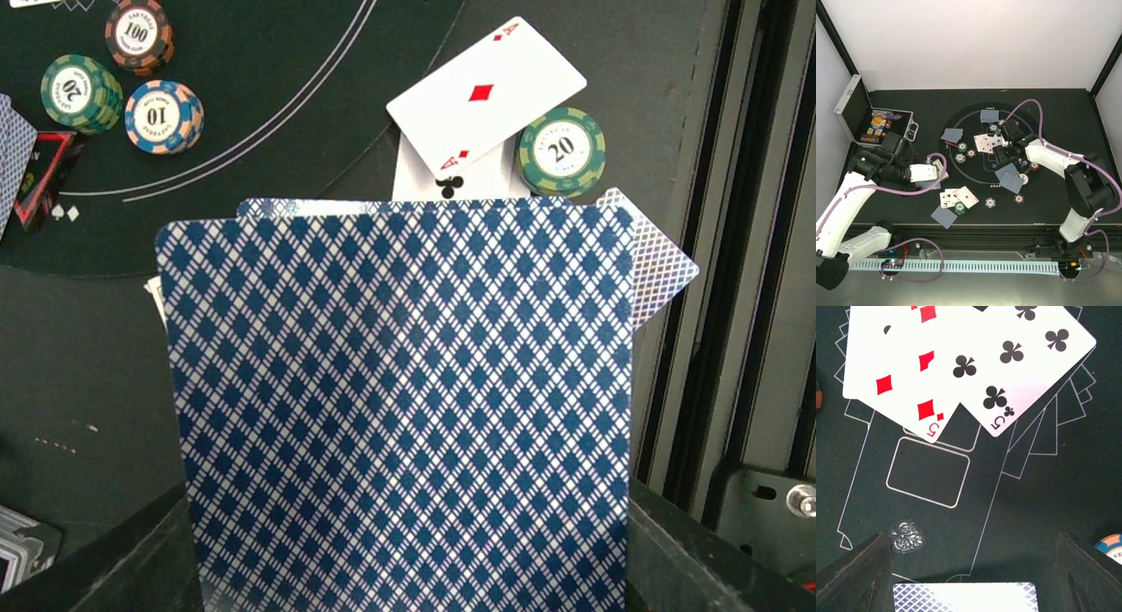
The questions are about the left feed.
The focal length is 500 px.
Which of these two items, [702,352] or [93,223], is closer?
[702,352]

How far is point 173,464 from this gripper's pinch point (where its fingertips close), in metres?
0.257

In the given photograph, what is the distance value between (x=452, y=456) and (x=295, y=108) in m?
0.259

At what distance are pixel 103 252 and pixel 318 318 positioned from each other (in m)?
0.295

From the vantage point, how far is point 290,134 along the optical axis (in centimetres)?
28.1

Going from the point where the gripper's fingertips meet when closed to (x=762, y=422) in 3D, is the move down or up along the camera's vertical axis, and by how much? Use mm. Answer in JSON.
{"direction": "down", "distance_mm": 24}

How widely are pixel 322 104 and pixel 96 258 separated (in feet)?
0.544

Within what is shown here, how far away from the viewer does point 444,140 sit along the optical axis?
0.825ft

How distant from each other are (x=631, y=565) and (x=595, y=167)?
204 millimetres

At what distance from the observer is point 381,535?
0.209ft

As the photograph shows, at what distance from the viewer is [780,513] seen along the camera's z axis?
0.244 m

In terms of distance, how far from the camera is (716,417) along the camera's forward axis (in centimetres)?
25.3

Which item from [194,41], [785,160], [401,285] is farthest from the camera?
[194,41]

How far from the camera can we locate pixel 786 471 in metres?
0.249

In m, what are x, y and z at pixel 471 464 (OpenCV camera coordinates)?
(0.009, 0.022, 0.070)

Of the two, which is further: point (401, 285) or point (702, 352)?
point (702, 352)

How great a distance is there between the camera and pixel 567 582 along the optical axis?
7.2 cm

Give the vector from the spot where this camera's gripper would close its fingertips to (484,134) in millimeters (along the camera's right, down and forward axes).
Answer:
(37, -119, 150)

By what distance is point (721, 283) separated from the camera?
0.846 feet

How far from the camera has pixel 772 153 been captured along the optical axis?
0.804ft

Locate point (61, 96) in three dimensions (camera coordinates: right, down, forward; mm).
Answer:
(-198, -121, 283)

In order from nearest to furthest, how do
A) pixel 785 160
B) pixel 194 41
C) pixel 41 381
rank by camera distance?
pixel 785 160, pixel 194 41, pixel 41 381

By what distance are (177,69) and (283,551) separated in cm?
30.5

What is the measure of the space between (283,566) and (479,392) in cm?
3.7

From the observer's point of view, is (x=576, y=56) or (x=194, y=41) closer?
(x=576, y=56)

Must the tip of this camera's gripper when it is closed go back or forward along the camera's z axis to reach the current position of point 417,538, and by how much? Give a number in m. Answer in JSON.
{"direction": "back", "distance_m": 0.025}

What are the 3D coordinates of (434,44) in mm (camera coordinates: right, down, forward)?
(14, -142, 267)
